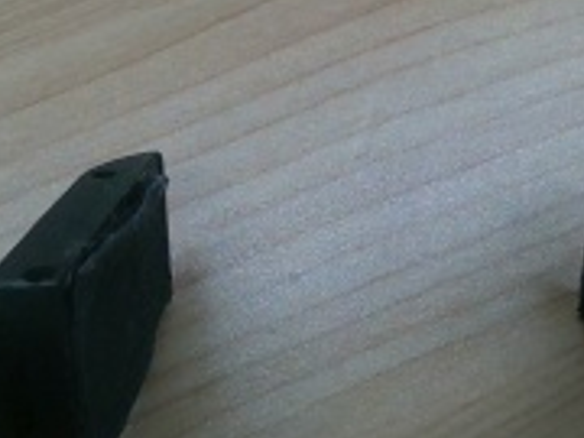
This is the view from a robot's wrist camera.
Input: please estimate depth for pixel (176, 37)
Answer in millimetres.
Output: Approx. 130 mm.
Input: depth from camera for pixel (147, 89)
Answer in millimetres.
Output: Approx. 125 mm.
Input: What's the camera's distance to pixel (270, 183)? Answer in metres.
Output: Approx. 0.116 m.
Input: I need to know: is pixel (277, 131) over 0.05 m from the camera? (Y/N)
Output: Y.
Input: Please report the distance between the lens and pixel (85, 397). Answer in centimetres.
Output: Approx. 7.0 cm.
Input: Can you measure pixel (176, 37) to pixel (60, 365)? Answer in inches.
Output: Approx. 3.1 in.
